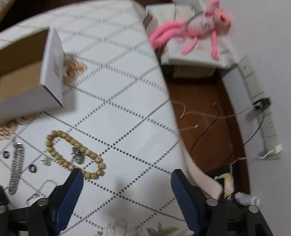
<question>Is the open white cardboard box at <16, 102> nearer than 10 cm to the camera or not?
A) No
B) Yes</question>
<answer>A) No</answer>
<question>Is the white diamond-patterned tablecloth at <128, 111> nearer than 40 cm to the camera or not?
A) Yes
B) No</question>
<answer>A) Yes</answer>
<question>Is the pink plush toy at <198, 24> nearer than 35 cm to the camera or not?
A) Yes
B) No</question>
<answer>B) No</answer>
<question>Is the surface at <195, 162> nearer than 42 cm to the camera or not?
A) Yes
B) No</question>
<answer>B) No</answer>
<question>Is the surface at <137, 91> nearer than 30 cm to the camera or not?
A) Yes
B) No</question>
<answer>A) Yes</answer>
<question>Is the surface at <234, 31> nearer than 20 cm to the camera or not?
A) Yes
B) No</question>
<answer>B) No</answer>
